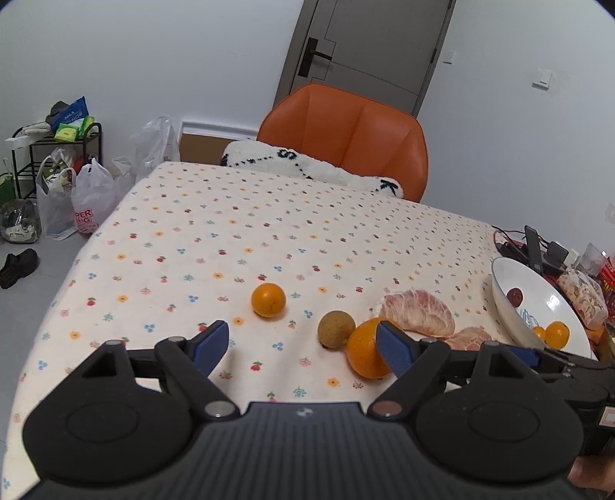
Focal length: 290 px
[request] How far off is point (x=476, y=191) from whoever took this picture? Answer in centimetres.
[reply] 117.2 centimetres
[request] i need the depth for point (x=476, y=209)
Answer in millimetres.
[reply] 1173 millimetres
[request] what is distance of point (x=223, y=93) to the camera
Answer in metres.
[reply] 1.352 metres
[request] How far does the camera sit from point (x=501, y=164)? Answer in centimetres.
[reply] 101.9 centimetres
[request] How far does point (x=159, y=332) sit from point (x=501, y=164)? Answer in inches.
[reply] 54.4 inches
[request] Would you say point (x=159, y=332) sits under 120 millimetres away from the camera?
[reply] No
